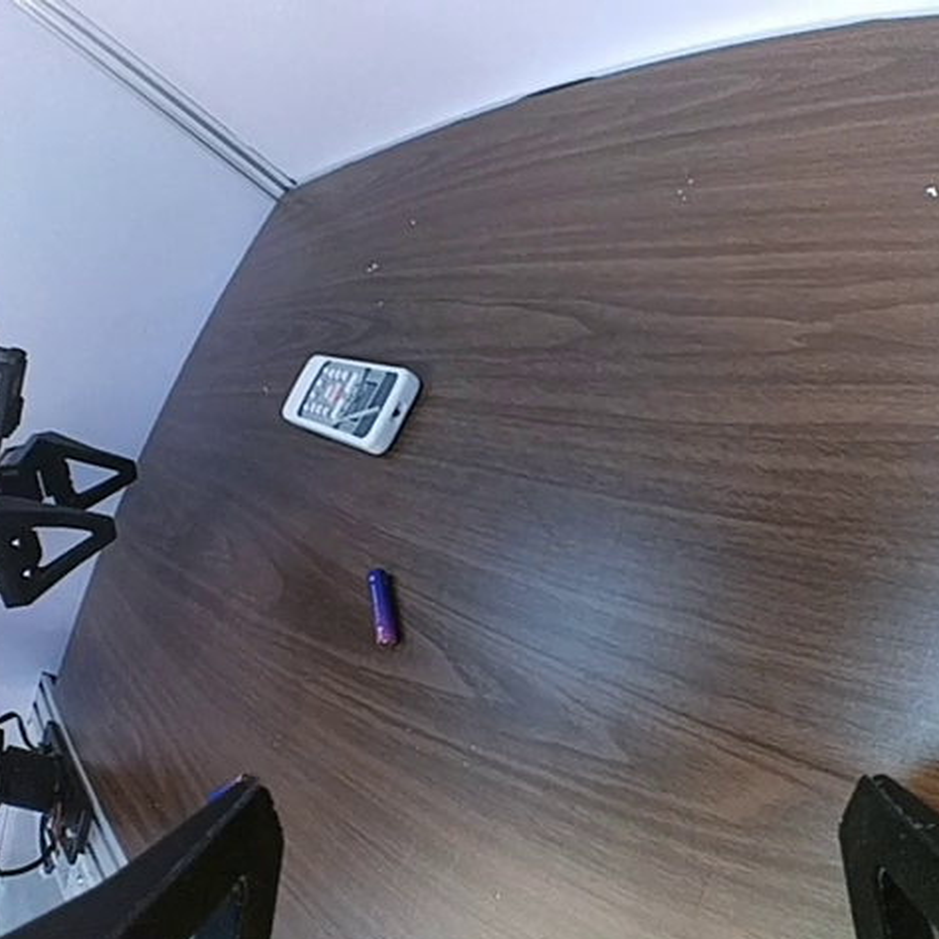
Question: What forward advance puts the fingertips level with the purple-blue battery, in centimetres? Reply in plain English.
Answer: 23.0 cm in the pointing direction.

Question: How far do the fingertips need to slide left or right to match up with the purple-blue battery, in centimetres? Reply in plain English.
Answer: Should be 9.4 cm left.

